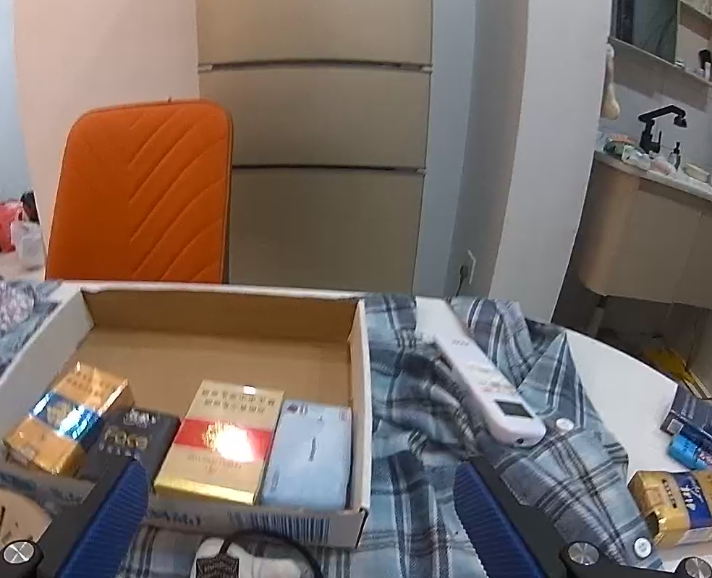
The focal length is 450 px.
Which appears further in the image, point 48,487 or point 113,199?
point 113,199

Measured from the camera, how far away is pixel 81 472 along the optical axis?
19.4 centimetres

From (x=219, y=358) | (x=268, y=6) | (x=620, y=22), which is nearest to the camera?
(x=219, y=358)

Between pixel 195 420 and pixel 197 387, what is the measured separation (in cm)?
5.8

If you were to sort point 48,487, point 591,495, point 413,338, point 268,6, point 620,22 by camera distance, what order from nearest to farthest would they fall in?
1. point 48,487
2. point 591,495
3. point 413,338
4. point 268,6
5. point 620,22

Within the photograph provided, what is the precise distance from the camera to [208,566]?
159 mm

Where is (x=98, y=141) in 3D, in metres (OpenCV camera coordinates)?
(-0.392, -0.244, 0.585)

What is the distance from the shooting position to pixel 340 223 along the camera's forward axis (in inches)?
41.64

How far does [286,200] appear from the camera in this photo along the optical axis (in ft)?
3.37

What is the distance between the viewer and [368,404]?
24.0 centimetres

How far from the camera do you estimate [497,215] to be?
3.902 feet

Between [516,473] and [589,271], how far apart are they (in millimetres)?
1234

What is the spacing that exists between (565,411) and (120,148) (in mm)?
652

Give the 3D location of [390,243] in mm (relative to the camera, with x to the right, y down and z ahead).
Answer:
(85, -112, 1089)

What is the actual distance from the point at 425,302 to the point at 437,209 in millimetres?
1212

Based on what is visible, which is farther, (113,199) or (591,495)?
(113,199)

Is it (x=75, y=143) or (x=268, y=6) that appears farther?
(x=268, y=6)

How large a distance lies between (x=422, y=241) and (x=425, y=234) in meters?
0.03

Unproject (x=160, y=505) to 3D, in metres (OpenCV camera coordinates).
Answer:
(-0.092, 0.103, 0.180)

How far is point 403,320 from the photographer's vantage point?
15.81 inches

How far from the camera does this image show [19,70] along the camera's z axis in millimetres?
1199

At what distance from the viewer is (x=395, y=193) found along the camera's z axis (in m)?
1.03

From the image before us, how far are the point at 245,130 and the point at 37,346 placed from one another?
0.79 meters
